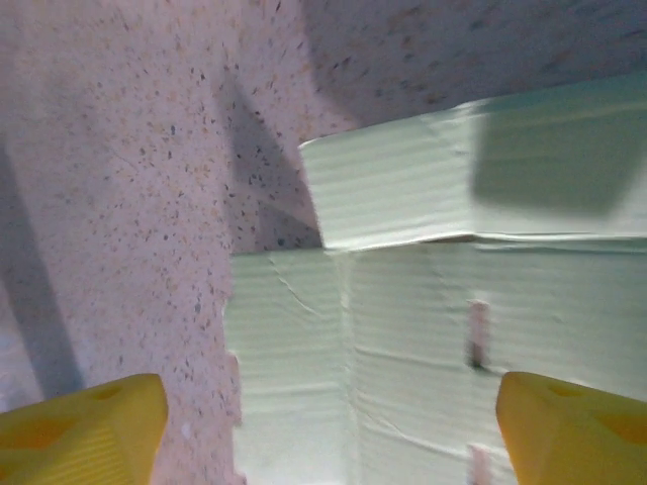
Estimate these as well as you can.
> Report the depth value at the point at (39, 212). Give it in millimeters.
274 millimeters
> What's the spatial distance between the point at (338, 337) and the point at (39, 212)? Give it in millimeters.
249 millimeters
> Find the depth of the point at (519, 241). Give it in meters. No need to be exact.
0.11 meters
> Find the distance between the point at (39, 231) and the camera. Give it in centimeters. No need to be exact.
28 centimeters
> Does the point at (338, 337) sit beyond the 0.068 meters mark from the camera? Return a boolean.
True
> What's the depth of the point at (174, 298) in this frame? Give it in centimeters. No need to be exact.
20 centimeters
